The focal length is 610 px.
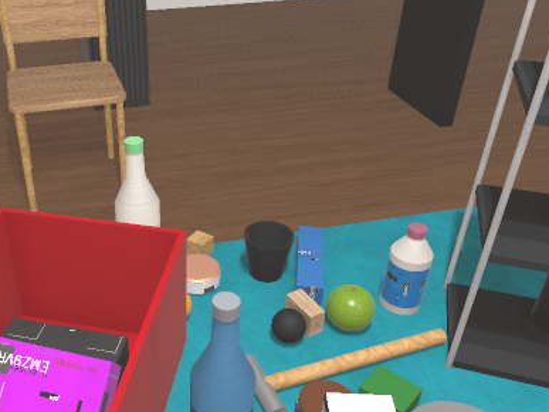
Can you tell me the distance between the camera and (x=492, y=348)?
1044 millimetres

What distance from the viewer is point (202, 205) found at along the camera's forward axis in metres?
2.502

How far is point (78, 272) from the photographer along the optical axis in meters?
0.943

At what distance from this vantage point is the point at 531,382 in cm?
100.3

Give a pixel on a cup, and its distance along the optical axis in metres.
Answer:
(267, 260), 1.114 metres

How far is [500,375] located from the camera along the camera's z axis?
3.308 feet

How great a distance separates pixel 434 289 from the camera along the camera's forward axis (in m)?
1.181

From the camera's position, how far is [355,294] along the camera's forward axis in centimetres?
103.4

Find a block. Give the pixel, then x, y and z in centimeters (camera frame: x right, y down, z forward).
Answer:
[307, 310], at (4.9, 17.3, 102.9)

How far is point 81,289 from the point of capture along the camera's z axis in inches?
37.87

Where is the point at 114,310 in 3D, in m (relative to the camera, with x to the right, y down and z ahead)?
(-0.265, 0.173, 0.979)
